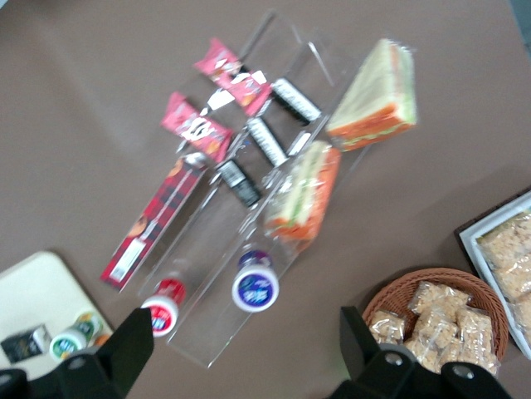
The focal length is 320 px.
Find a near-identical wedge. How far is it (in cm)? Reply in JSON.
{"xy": [374, 96], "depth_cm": 36.1}
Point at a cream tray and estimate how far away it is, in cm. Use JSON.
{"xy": [34, 287], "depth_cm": 61.6}
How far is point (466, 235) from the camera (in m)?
0.597
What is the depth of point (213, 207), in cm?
59.8
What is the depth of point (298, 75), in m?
0.569
